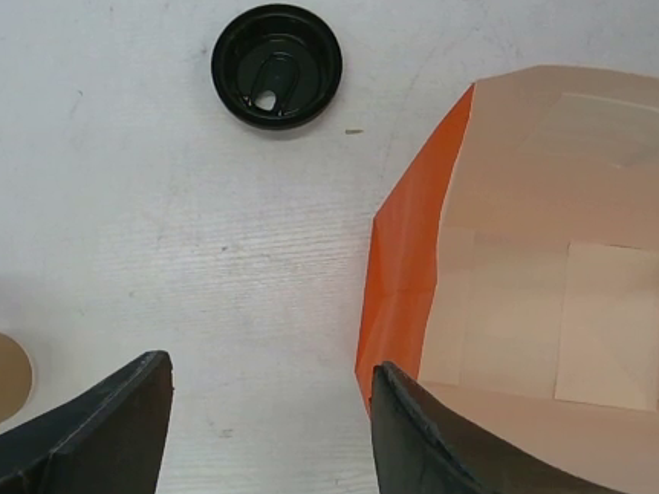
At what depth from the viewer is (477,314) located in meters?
0.423

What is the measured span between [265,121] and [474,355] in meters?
0.216

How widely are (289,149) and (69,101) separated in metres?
0.167

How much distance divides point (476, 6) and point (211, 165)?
221mm

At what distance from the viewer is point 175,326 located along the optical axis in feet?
1.377

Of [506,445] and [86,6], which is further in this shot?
[86,6]

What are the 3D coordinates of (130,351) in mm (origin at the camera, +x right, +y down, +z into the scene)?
(-142, 74, 417)

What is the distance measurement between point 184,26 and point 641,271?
0.368 m

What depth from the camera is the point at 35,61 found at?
17.47 inches

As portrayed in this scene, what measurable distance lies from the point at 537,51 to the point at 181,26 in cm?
25.6

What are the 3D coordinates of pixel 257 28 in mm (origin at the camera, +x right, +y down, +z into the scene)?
(-51, -152, 432)

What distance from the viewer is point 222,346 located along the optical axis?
16.47 inches

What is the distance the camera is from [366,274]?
0.424 metres

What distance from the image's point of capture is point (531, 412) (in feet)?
1.324

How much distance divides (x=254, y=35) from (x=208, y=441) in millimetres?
287

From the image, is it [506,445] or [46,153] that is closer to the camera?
[506,445]

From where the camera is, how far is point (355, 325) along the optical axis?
0.422 meters

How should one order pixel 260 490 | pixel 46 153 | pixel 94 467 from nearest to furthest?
pixel 94 467 → pixel 260 490 → pixel 46 153

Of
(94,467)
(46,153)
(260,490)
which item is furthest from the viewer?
(46,153)

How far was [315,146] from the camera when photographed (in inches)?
17.20

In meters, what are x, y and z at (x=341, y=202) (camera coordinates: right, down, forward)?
(0.008, -0.031, 0.432)

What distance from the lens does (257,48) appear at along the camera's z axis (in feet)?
1.438

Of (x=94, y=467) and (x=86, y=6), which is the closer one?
(x=94, y=467)
